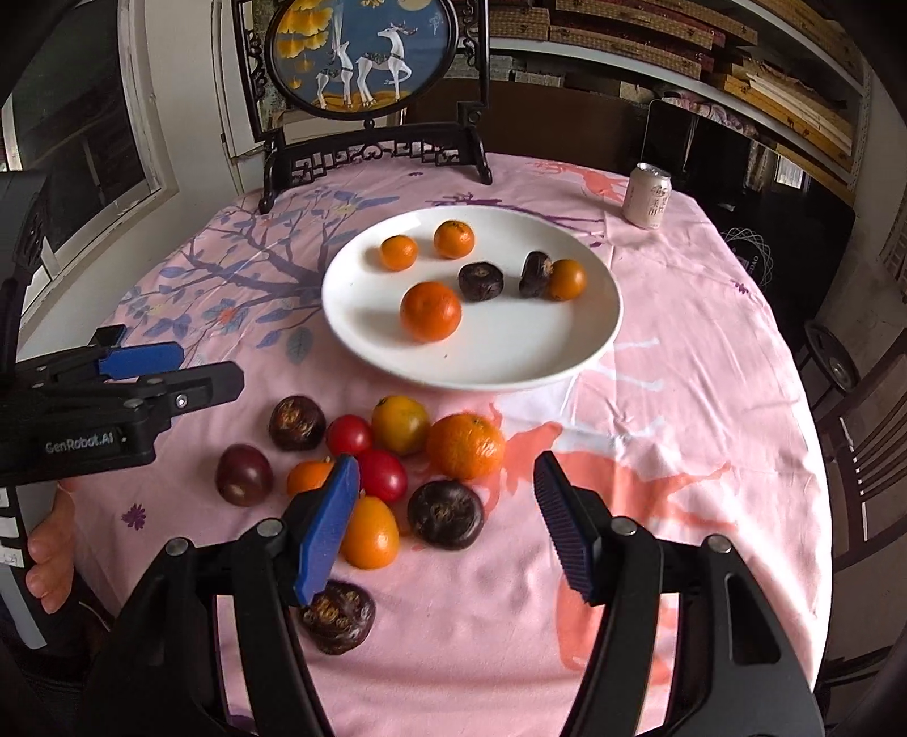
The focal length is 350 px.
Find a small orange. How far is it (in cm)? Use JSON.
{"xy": [429, 308], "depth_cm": 25.1}
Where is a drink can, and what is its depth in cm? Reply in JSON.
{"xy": [650, 182], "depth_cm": 37.2}
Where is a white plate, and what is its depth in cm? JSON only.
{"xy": [508, 344], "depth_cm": 26.8}
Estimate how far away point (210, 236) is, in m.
0.439
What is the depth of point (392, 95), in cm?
43.3
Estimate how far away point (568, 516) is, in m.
0.084
